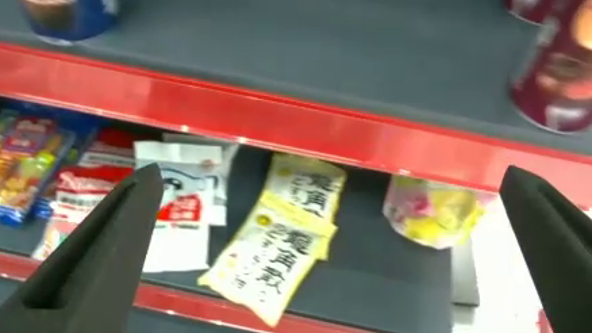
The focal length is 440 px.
Straight-line distance, the spot at (193,267) to the spot at (565,160)? (Unit: inches) No need to be exact. Tell me briefly. -> It's about 21 inches.
Straight-line distance, the spot at (516,100) to the spot at (219,25)? (Unit: inches) No need to be exact. Tell me briefly. -> It's about 9 inches.
Straight-line distance, the spot at (61,176) to the spot at (475,121)? (Unit: inches) No need to be exact. Tell me briefly. -> It's about 26 inches.
I'd like the distance from the camera to the spot at (516,100). (Unit: inches) No need to be exact. Tell me briefly. -> Roughly 13 inches from the viewpoint.
Seen from the camera, which is farther off, the spot at (61,176) or the spot at (473,79)? Tell me briefly. -> I'd go with the spot at (61,176).
distance camera the spot at (193,267)
(Unit: inches) No need to be exact. Tell me briefly. -> Maybe 26 inches.
Which lies at a shorter distance from the camera: the spot at (565,160) or the spot at (219,25)? Tell me briefly. -> That would be the spot at (565,160).
